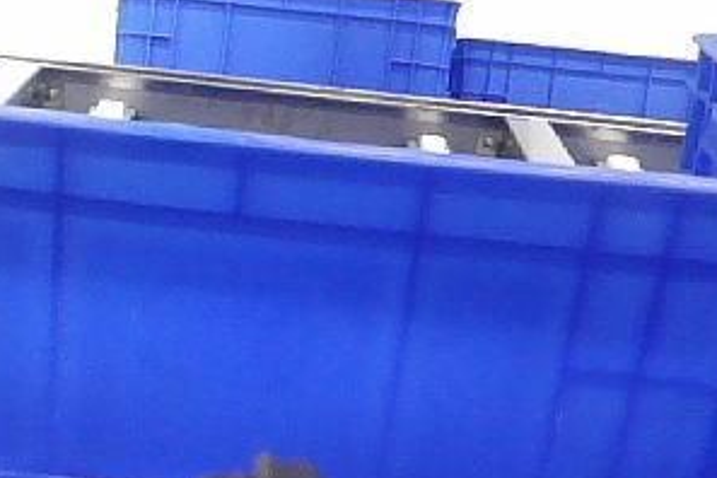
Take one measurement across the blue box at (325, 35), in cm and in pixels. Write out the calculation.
Actual span ≈ 42.4 cm
Opposite edges: (119, 14), (453, 49)
Span in pixels = √((453 − 119)² + (49 − 14)²) = 336 px
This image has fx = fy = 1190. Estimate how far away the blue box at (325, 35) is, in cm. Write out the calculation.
Distance from the camera = focal length × actual span / span in pixels = 1190 × 42.4 / 336 = 150.2 cm
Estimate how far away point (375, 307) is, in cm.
46.5
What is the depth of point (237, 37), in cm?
150.6
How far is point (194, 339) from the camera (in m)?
0.474
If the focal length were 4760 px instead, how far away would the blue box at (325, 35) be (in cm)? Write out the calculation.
Distance from the camera = focal length × actual span / span in pixels = 4760 × 42.4 / 336 = 600.7 cm
